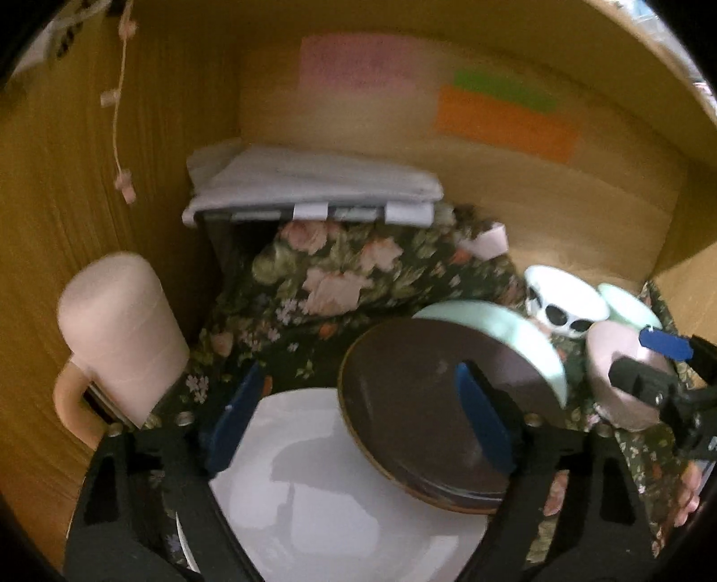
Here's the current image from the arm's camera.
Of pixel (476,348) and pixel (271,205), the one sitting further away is pixel (476,348).
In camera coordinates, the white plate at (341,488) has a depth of 151 mm.
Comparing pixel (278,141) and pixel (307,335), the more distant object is pixel (278,141).
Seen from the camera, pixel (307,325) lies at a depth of 274 mm.
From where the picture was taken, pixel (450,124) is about 286 mm away.
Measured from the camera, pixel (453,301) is 294 mm away.
